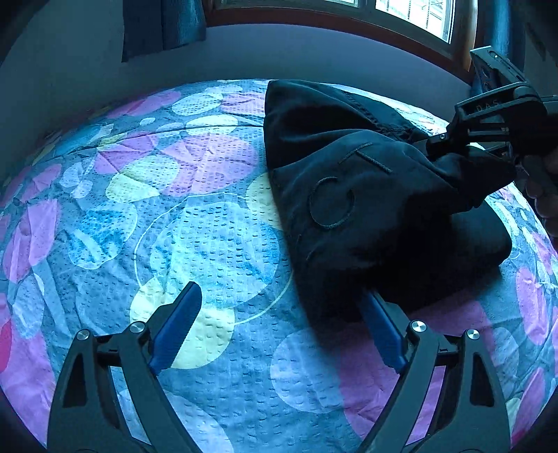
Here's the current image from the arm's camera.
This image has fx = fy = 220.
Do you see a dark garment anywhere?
yep
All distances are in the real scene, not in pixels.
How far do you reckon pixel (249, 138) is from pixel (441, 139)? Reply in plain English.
distance from pixel (249, 138) to pixel (441, 139) is roughly 25.4 cm
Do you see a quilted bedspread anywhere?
yep
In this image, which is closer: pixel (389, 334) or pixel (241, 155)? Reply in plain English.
Between pixel (389, 334) and pixel (241, 155), the one that comes first in depth is pixel (389, 334).
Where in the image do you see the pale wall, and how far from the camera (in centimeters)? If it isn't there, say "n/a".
(243, 52), 54.2 cm
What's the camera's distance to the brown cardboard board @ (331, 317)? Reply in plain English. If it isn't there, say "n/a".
n/a
